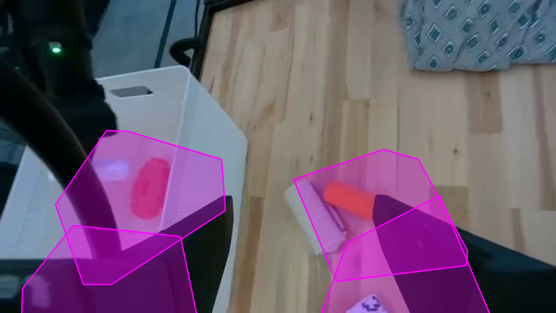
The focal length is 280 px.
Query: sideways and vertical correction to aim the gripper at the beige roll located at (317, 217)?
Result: 4.4 centimeters to the right, 16.7 centimeters down.
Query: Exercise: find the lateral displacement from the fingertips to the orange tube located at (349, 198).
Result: 9.0 centimeters to the right.
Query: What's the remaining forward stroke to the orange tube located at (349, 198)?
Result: Around 26.9 centimeters.
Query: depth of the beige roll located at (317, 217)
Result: Around 41.4 centimeters.
